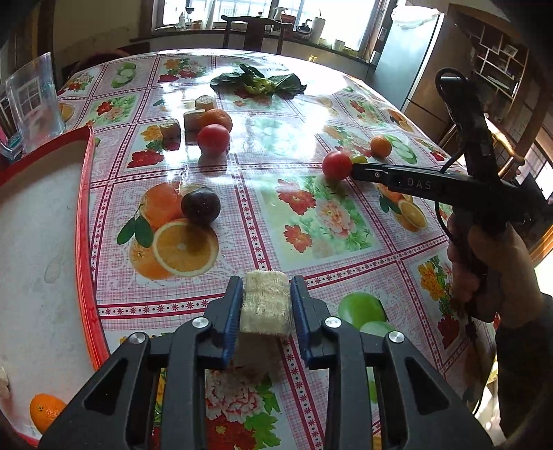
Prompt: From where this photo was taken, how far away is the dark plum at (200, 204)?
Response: Along the camera's viewing axis, the dark plum at (200, 204) is 0.139 m out.

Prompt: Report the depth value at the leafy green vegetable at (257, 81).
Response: In camera coordinates, the leafy green vegetable at (257, 81) has a depth of 0.299 m.

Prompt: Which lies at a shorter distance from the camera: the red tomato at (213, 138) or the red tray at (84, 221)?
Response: Out of the red tomato at (213, 138) and the red tray at (84, 221), closest to the camera is the red tray.

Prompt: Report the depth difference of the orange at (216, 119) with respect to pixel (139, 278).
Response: The distance from the camera to the orange at (216, 119) exceeds that to pixel (139, 278) by 0.080 m.

